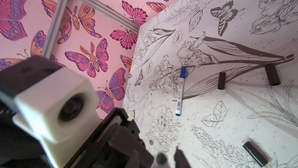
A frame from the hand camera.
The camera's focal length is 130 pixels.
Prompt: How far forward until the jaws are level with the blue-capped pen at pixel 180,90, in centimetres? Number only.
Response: 25.7

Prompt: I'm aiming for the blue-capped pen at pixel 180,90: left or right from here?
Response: right

